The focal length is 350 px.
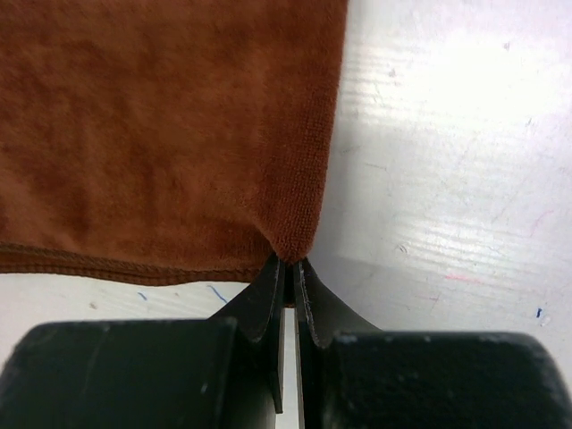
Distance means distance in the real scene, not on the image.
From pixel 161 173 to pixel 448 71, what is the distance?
122 millimetres

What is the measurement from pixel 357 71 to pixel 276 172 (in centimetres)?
5.0

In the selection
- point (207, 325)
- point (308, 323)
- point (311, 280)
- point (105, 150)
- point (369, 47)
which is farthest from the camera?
point (105, 150)

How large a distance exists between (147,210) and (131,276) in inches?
1.49

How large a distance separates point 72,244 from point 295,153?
0.119 m

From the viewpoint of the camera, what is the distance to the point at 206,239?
0.501 feet

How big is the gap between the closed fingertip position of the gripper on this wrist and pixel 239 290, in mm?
33

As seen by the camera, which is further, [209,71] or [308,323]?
[209,71]

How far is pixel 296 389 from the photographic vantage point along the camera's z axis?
0.172 m

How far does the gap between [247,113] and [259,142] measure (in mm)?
13

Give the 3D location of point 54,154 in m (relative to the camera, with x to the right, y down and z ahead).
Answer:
(-0.111, -0.031, 0.161)

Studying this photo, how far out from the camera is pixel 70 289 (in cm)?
18.6

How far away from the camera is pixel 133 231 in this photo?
0.161m

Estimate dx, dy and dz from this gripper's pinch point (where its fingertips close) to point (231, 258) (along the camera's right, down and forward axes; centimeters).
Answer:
(-2.6, -0.1, 0.3)

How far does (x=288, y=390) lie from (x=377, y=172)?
0.372 ft

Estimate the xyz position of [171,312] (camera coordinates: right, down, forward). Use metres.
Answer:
(-0.062, 0.047, 0.177)

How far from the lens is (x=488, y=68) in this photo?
12.6 cm

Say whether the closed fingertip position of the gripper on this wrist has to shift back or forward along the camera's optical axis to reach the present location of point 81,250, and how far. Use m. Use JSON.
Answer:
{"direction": "forward", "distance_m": 0.019}

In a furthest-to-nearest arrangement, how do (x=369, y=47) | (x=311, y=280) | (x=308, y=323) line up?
(x=369, y=47), (x=311, y=280), (x=308, y=323)

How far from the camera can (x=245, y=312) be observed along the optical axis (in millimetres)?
85

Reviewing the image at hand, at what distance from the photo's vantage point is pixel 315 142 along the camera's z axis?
13.1cm

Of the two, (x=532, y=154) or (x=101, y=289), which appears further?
(x=101, y=289)

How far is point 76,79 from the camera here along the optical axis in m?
0.153

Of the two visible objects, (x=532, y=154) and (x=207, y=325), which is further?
(x=532, y=154)

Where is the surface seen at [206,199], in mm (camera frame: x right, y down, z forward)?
(-37, -9, 149)

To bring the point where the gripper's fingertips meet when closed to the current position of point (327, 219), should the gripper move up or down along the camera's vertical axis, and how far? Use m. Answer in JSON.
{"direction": "up", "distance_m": 0.018}

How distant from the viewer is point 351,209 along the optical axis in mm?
148
